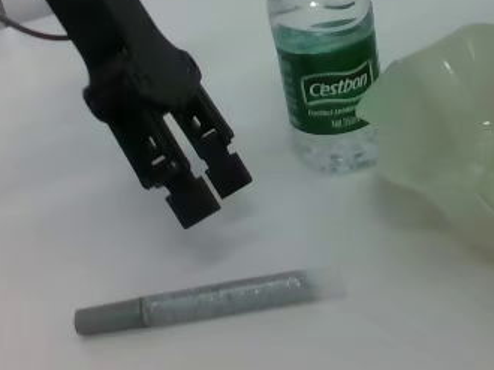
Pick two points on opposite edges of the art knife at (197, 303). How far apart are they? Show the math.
Actual size ~ 12.7 cm
Opposite edges: (75, 325), (336, 280)
Size in the image = sqrt((336 - 75)**2 + (325 - 280)**2) = 265 px
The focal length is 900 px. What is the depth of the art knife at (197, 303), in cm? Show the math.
Depth = focal length * actual size / size in the image = 900 * 12.7 / 265 = 43.1 cm
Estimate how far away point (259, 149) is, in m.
0.588
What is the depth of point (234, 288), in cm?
44.3
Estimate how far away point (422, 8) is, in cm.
77.2
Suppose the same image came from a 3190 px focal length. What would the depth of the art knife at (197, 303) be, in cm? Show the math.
Depth = focal length * actual size / size in the image = 3190 * 12.7 / 265 = 152.9 cm
